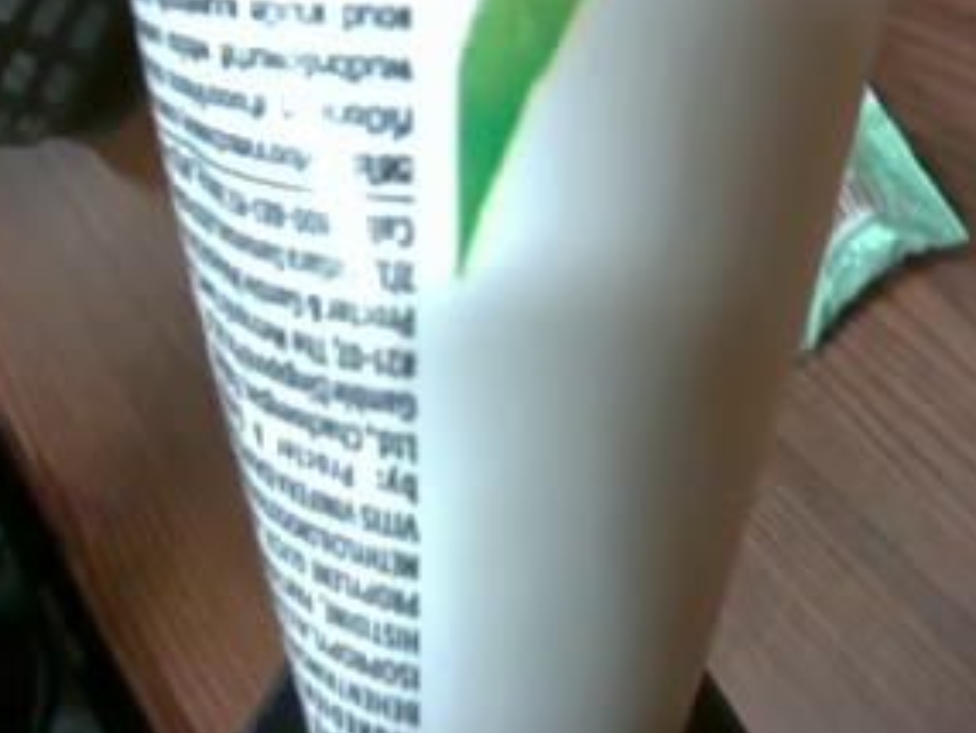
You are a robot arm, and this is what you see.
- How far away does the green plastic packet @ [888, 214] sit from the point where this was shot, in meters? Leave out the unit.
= 0.346
